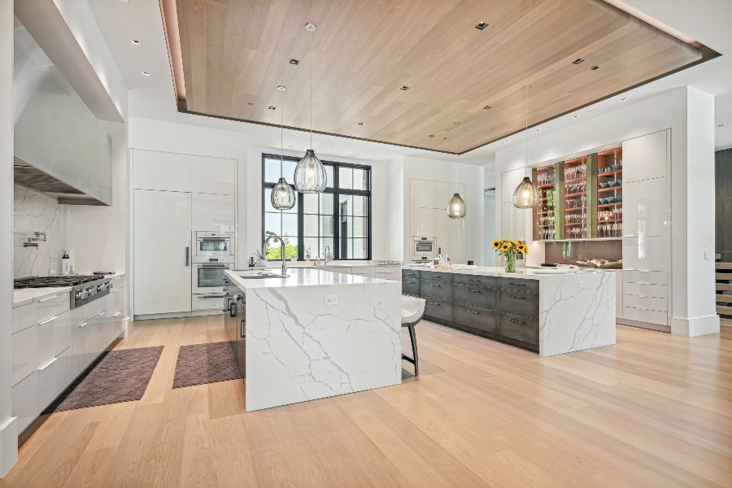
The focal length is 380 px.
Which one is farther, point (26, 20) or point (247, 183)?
point (247, 183)

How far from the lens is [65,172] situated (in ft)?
9.91

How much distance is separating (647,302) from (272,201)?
5031mm

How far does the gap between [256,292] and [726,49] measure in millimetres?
4981

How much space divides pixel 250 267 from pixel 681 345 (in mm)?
5802

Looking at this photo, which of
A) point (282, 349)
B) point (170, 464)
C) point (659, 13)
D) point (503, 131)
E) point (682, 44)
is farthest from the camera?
point (503, 131)

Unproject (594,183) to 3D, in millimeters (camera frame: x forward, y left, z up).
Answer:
(5922, -3534, 935)

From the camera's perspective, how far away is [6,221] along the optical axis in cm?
197

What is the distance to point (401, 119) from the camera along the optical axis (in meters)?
5.66

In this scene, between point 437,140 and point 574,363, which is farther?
point 437,140

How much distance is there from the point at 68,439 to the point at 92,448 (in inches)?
9.0

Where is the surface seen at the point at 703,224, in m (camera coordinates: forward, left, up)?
(4.87, -4.29, 0.25)

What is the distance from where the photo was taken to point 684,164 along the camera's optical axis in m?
4.70

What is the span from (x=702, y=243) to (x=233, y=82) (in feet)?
19.9

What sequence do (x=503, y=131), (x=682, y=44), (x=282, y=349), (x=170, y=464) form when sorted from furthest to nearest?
(x=503, y=131)
(x=682, y=44)
(x=282, y=349)
(x=170, y=464)

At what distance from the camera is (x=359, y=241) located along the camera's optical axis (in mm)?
8242

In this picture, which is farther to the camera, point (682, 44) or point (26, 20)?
point (682, 44)

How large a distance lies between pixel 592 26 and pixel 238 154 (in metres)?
5.01

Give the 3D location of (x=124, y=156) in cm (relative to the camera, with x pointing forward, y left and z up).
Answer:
(467, 294, 106)

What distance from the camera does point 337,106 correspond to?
5113 millimetres

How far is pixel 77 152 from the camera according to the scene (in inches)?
129

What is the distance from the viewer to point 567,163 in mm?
6418

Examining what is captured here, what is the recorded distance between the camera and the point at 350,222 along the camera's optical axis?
815 cm
